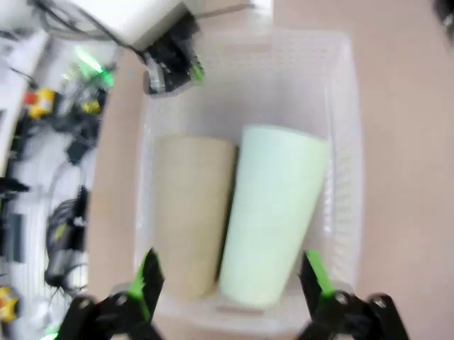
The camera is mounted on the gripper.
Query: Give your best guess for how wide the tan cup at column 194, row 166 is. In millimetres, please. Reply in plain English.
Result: The tan cup at column 194, row 166 is approximately 68mm in width.
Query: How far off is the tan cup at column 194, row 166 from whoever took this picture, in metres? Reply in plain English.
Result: The depth of the tan cup at column 194, row 166 is 0.217m.
